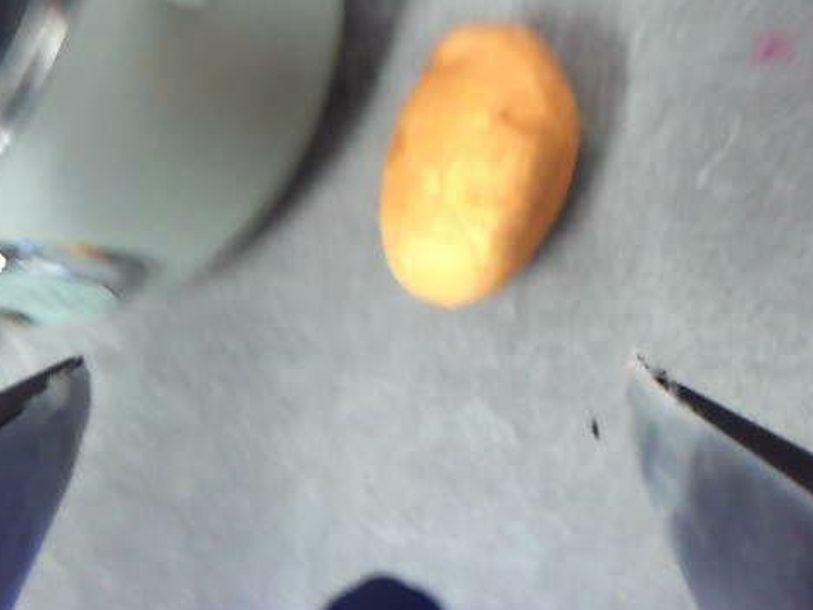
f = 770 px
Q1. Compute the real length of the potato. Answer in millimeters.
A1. approximately 94 mm

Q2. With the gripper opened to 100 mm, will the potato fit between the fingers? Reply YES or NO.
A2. YES

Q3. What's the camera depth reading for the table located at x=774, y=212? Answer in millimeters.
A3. approximately 239 mm

